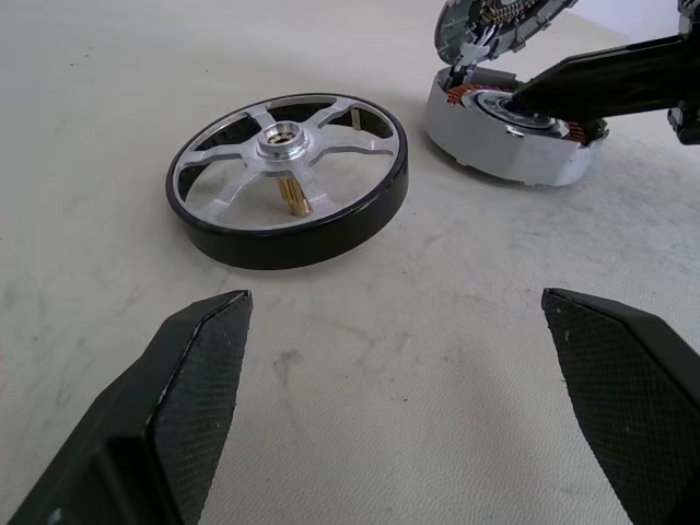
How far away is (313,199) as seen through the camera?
0.153m

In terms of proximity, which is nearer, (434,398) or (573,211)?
(434,398)

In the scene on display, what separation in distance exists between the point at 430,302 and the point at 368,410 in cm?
4.7

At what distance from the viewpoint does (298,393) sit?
0.416 ft

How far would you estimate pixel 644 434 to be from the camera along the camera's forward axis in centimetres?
6.6

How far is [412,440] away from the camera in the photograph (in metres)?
0.118

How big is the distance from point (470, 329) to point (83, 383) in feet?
0.397

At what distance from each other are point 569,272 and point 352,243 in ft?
0.291

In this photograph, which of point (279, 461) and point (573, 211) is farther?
point (573, 211)

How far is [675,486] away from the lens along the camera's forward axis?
0.202 feet

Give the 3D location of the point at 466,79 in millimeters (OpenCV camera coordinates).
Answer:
(61, -99, 229)

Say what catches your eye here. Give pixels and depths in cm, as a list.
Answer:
- rotor [287, 178]: 15.6 cm

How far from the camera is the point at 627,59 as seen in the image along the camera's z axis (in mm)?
179

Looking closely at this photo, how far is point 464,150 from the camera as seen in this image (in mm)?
206

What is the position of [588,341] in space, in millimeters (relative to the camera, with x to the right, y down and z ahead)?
(46, 15, 84)

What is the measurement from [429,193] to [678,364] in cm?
14.7

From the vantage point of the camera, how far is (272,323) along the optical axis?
144 millimetres

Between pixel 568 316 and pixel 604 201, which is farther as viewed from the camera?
pixel 604 201
